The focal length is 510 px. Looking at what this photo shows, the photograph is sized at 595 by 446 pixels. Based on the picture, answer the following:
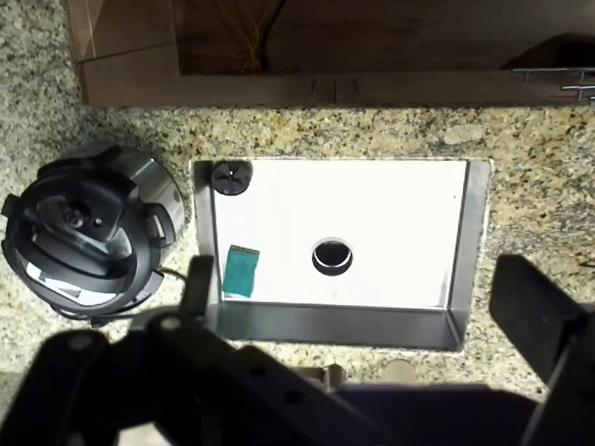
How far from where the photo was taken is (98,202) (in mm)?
685

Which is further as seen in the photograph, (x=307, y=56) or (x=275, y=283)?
(x=307, y=56)

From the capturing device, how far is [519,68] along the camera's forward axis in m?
1.615

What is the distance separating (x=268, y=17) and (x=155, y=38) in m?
0.395

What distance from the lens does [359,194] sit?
3.570ft

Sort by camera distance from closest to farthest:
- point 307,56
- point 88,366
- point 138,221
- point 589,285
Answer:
1. point 88,366
2. point 138,221
3. point 589,285
4. point 307,56

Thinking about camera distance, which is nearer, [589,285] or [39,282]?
[39,282]

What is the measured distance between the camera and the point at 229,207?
111.3 cm

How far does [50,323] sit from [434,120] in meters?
0.894

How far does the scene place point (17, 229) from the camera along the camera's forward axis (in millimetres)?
704

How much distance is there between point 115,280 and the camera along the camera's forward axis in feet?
2.334

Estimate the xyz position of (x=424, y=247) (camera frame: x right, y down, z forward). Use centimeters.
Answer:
(27.3, 5.3, 113.2)

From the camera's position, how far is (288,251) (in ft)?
3.787

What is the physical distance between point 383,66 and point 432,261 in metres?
0.771

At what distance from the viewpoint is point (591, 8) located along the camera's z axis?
154.7cm

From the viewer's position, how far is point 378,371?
1.074 m

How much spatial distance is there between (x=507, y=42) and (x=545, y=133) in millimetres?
873

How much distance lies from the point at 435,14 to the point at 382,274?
2.899 ft

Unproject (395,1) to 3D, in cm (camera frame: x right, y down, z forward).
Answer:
(29.4, -67.0, 157.3)

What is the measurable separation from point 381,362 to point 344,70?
38.43 inches

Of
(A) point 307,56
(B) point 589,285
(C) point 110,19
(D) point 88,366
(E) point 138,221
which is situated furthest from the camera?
(A) point 307,56

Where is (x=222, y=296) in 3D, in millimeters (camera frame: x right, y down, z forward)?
(-178, 172, 1188)
